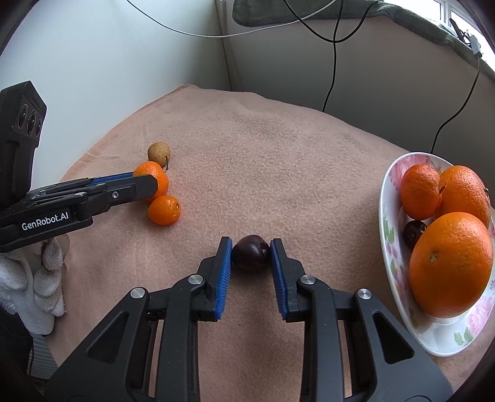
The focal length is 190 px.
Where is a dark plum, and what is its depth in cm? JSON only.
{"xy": [251, 253], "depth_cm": 10.7}
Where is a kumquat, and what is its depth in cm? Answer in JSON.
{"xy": [163, 211], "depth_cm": 13.9}
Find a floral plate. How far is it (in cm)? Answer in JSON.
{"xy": [389, 247], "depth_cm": 8.6}
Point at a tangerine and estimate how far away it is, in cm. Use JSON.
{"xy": [153, 173], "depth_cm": 15.0}
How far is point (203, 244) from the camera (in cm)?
13.4
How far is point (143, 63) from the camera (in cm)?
24.2
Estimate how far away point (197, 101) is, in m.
0.278
